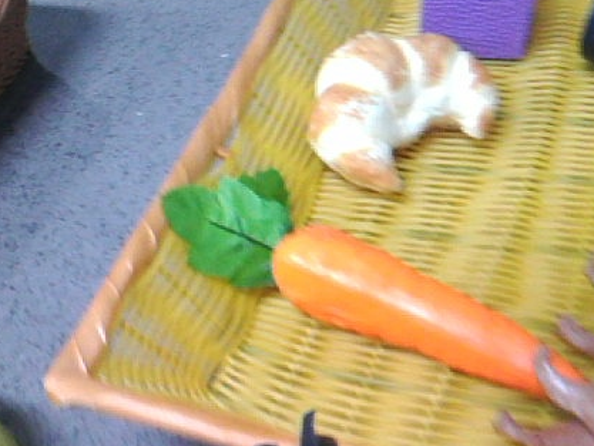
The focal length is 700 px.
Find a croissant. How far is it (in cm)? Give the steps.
Position in the image: (388, 89)
Edge pixels: (316, 151), (470, 54)
Size in the image = sqrt((470 - 316)^2 + (151 - 54)^2) = 182 px
True size: about 9.5 cm
Depth = focal length * true size / size in the image = 700 * 9.5 / 182 = 36.5 cm
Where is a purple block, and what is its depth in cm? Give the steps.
Position in the image: (485, 14)
Edge pixels: (423, 19), (533, 19)
Size in the image = 533 - 423 = 110 px
True size: about 5.9 cm
Depth = focal length * true size / size in the image = 700 * 5.9 / 110 = 37.5 cm
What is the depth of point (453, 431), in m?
0.283
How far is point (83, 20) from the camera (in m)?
0.528
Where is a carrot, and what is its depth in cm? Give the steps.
Position in the image: (339, 278)
Edge pixels: (273, 248), (534, 370)
Size in the image = sqrt((534 - 273)^2 + (370 - 248)^2) = 288 px
True size: about 11.7 cm
Depth = focal length * true size / size in the image = 700 * 11.7 / 288 = 28.4 cm
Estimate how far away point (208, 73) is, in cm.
46.9
